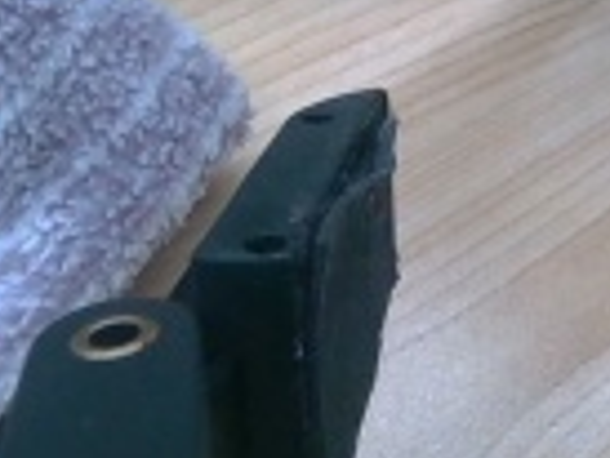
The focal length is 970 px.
Q1. Estimate depth: the point at (447, 446).
A1. 14.6 centimeters.

Q2. Checking: how far is the point at (411, 2) from my camera right now?
A2. 20.4 centimeters.

Q3. In terms of distance to the camera, which is greater: the point at (322, 33) or the point at (82, 380)?
A3. The point at (322, 33).

Q4. Taking depth into account, what's the distance between the point at (371, 15) and the point at (82, 380)?
A4. 14.7 centimeters.

